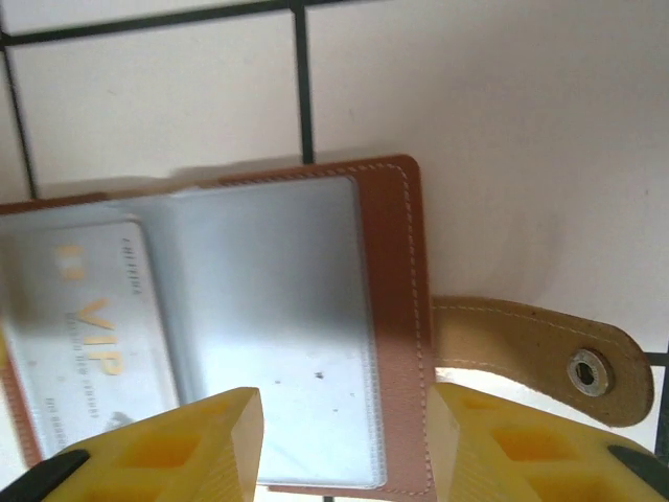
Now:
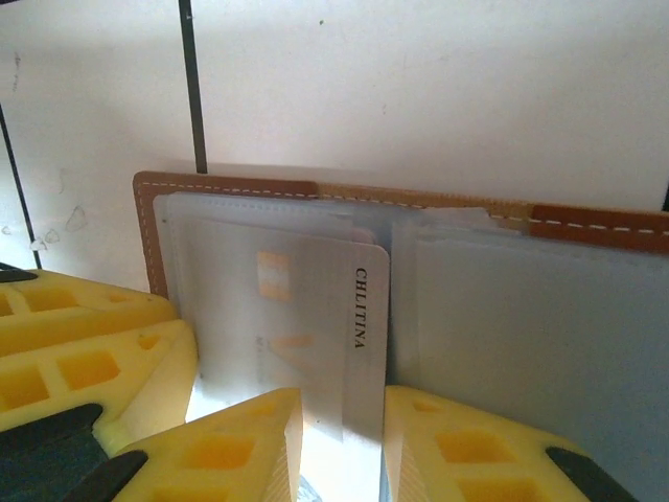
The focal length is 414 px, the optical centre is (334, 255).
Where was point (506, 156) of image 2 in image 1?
[227, 165]
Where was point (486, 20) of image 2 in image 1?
[203, 92]
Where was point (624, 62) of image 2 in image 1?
[269, 113]
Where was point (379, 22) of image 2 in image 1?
[146, 93]
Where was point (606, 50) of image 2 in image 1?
[260, 108]
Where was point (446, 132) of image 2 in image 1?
[194, 155]
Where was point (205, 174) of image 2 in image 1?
[37, 199]
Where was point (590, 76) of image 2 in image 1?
[256, 120]
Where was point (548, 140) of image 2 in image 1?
[245, 155]
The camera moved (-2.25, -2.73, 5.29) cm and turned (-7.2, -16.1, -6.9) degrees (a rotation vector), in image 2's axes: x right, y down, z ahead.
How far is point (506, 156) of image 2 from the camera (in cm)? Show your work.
Same point in image 1: (227, 165)
Lens distortion: small
Corrected for the turn = (227, 165) rotated by (7.2, 16.1, 6.9) degrees = (359, 106)
Shift in x = 359 - 506 = -147 px
Pixels from centre = 359 - 334 = 25 px
Depth = (focal length · move right - pixels from centre · move ahead) / shift = (414 · (-2.25) - 25 · 5.29) / (-147) = (-931.5 - 132.25) / (-147) = -1063.75 / (-147) = 7.2 cm
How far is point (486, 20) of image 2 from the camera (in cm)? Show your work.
Same point in image 1: (203, 92)
Lens distortion: small
Corrected for the turn = (203, 92) rotated by (7.2, 16.1, 6.9) degrees = (343, 29)
Shift in x = 343 - 486 = -143 px
Pixels from centre = 343 - 334 = 9 px
Depth = (focal length · move right - pixels from centre · move ahead) / shift = (414 · (-2.25) - 9 · 5.29) / (-143) = (-931.5 - 47.61) / (-143) = -979.11 / (-143) = 6.8 cm
